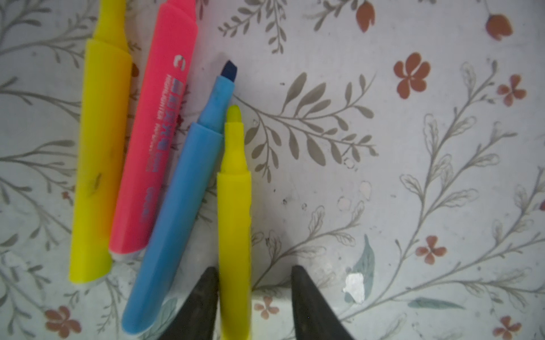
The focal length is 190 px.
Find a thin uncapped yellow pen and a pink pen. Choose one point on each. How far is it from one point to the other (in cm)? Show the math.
Thin uncapped yellow pen: pixel (234, 224), depth ≈ 7.7 cm
Pink pen: pixel (156, 138), depth ≈ 7.7 cm
Difference across the image ≈ 4.5 cm
Depth difference = 7.7 − 7.7 = 0.0 cm
Straight-line distance = √(difference across the image² + depth difference²) = √(4.5² + 0.0²) = 4.5 cm
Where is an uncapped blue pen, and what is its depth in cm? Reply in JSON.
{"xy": [179, 206], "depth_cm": 7.9}
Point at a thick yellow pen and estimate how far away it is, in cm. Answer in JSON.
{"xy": [97, 164], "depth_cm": 7.7}
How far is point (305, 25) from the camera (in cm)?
8.1
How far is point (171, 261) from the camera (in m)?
0.085
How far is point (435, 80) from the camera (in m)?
0.084
